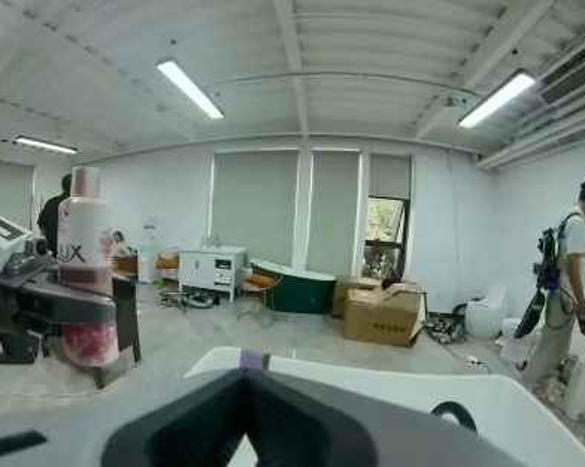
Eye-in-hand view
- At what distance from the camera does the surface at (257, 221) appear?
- ~361 cm
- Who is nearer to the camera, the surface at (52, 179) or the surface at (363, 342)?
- the surface at (363, 342)
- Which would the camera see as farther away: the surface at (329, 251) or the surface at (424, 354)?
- the surface at (329, 251)
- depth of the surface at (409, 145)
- ~341 cm
